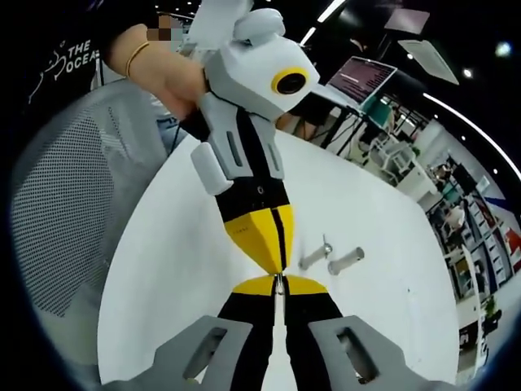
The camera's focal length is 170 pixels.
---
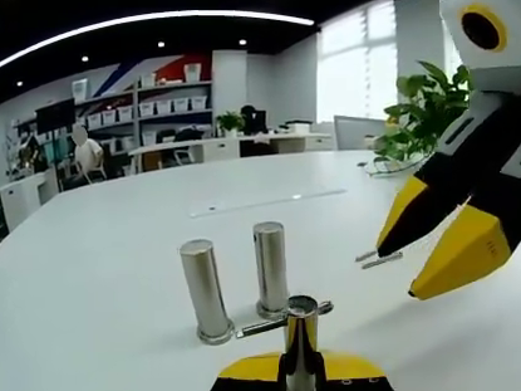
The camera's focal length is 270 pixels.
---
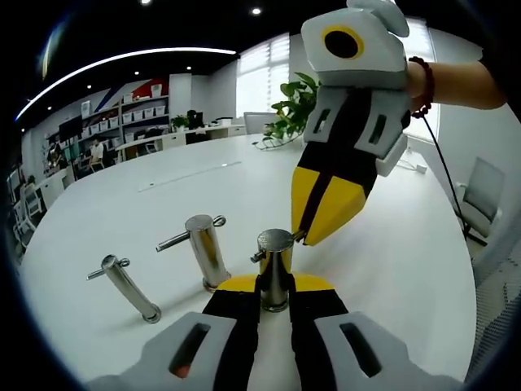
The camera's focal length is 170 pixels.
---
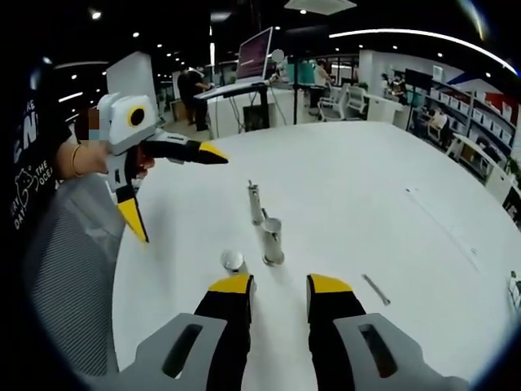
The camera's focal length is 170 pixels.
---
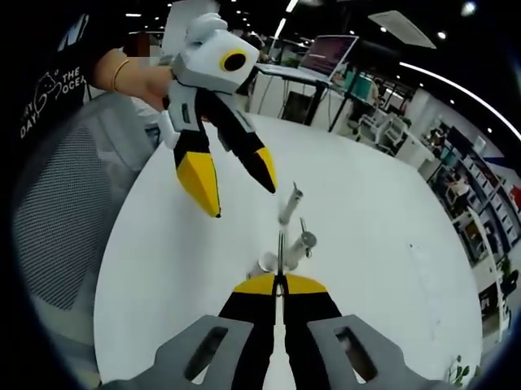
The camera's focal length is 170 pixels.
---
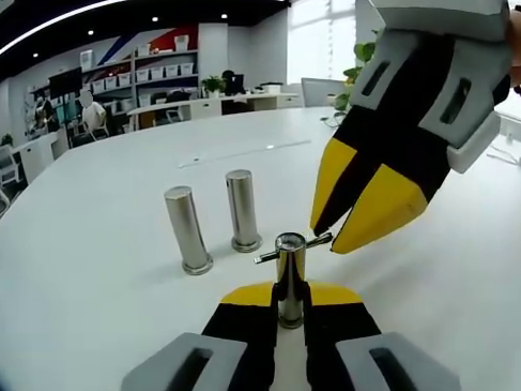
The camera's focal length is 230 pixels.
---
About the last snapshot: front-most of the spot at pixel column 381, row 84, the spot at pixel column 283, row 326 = the spot at pixel column 381, row 84
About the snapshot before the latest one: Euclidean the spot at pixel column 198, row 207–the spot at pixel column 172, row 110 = 161 millimeters
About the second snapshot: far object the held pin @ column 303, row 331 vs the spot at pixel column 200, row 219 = the spot at pixel column 200, row 219
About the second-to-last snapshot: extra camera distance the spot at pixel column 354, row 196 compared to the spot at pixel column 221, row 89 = 208 millimeters
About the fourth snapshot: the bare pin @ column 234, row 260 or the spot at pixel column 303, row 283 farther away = the spot at pixel column 303, row 283
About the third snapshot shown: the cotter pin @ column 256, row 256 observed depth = 91 millimeters
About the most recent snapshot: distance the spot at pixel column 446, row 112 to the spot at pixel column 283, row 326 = 141 millimeters
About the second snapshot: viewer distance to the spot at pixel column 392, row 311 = 164 millimeters
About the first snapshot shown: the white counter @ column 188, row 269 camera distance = 177 millimeters
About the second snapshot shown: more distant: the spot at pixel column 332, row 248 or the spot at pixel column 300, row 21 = the spot at pixel column 300, row 21
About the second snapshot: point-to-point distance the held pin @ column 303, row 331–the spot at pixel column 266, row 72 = 6320 millimeters
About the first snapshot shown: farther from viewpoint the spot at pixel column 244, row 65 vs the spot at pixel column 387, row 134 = the spot at pixel column 387, row 134
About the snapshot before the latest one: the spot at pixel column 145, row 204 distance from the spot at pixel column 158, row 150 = 150 millimeters
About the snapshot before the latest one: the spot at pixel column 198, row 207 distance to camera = 239 millimeters
